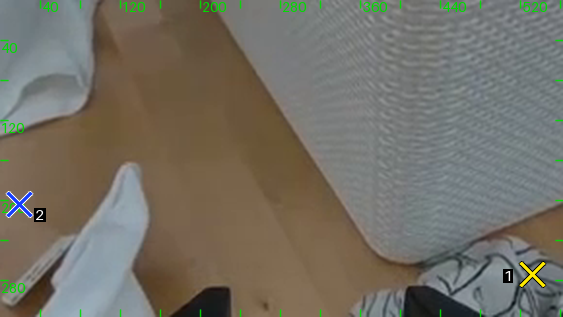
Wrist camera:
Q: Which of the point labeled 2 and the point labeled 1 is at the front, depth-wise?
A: point labeled 1
